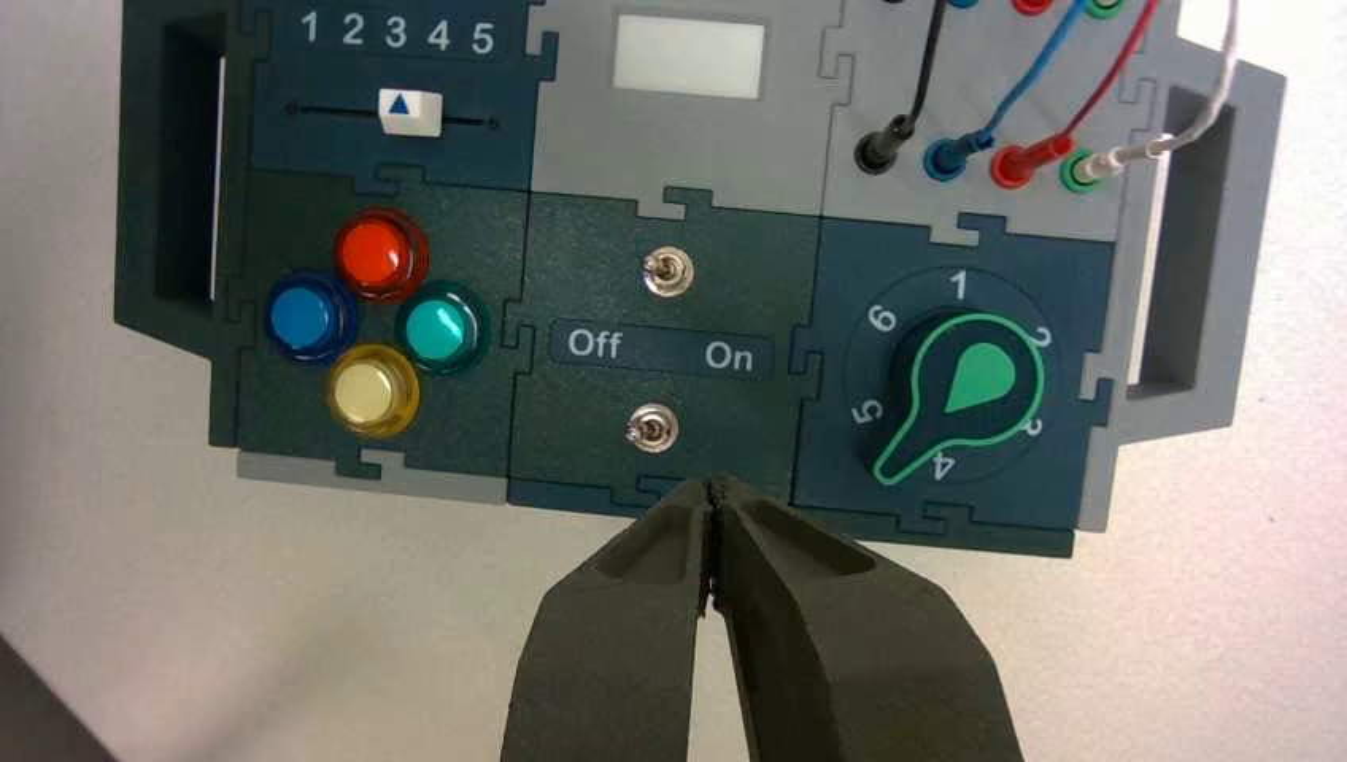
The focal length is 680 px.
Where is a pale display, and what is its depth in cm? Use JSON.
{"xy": [688, 57], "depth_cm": 22.7}
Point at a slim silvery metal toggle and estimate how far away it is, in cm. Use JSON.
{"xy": [667, 270], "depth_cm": 23.2}
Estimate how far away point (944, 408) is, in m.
0.21
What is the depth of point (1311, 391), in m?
0.31
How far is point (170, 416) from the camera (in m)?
0.32
